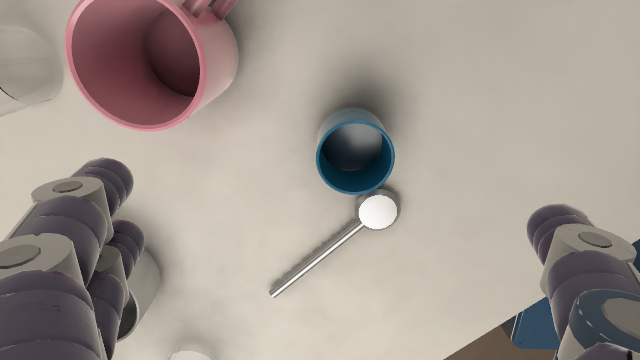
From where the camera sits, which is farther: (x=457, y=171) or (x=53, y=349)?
(x=457, y=171)

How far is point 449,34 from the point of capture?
0.294m

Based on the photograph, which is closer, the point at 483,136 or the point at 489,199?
the point at 483,136

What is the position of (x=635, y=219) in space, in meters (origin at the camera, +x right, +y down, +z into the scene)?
(0.298, 0.037, 0.352)

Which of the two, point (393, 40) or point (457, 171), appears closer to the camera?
point (393, 40)

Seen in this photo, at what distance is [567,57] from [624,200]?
15.1cm

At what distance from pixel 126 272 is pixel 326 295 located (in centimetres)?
30.0

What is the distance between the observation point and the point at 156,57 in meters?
0.300

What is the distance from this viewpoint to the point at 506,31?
292 mm

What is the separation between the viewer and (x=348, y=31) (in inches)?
11.62

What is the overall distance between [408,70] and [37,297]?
0.964 ft

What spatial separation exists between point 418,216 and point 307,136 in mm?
131

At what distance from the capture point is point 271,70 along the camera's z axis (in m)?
0.308

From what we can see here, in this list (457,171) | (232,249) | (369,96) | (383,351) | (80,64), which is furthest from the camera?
(383,351)

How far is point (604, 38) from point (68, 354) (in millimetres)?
379

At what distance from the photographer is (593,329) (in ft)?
0.230

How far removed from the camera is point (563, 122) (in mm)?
319

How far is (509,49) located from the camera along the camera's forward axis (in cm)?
29.7

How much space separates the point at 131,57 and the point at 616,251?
30.3 centimetres

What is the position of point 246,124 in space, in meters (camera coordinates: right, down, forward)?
(-0.064, -0.049, 0.326)

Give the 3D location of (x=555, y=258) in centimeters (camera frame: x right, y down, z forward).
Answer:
(6.5, 2.2, 10.3)

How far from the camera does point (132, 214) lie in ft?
1.188

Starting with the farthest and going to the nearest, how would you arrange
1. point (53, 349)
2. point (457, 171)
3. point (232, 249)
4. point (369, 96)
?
point (232, 249), point (457, 171), point (369, 96), point (53, 349)
